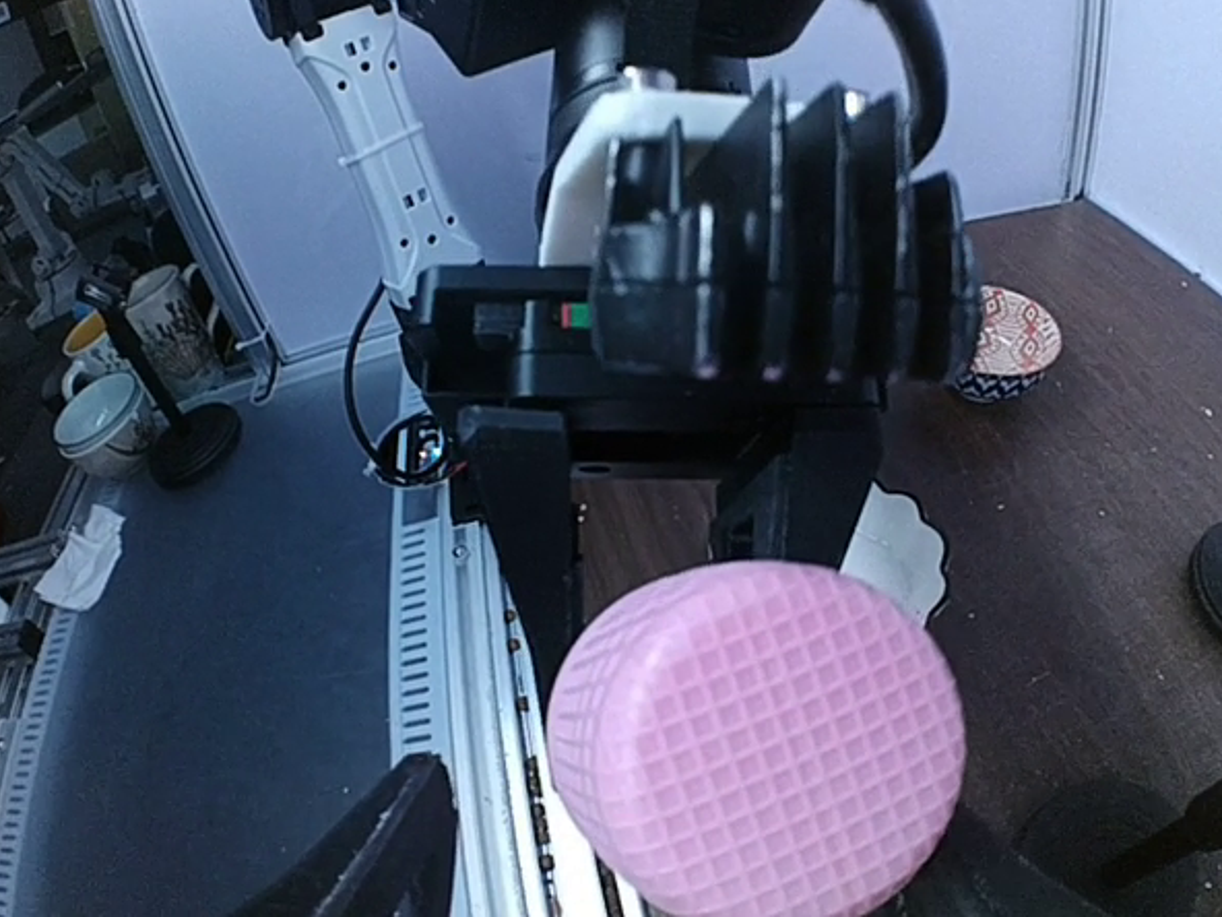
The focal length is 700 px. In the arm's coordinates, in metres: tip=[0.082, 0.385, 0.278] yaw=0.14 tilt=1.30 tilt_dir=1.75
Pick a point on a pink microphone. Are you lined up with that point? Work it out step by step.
Pink microphone: pixel (754, 725)
Going straight down, the gripper lands at: (655, 791)
Error right in the picture ≈ 0.015 m
Error up in the picture ≈ -0.010 m (as if seen from straight overhead; perspective puts the point's pixel above the landing spot)
Picture right, in the arm's axes = (cos(yaw), sin(yaw)) = (cos(0.14), sin(0.14)) = (0.990, 0.140)
Picture up, in the arm's axes = (-sin(yaw), cos(yaw)) = (-0.140, 0.990)
Move = error right × picture right + error up × picture up = 0.015 × (0.990, 0.140) + (-0.010) × (-0.140, 0.990) = (0.016, -0.008) m
Goal = tip + move = (0.082, 0.385) + (0.016, -0.008) = (0.098, 0.377) m
Distance to move = √(0.016² + (-0.008)²) = 0.018 m
Lined up (within 0.02 m)? 0.018 < 0.02, so yes
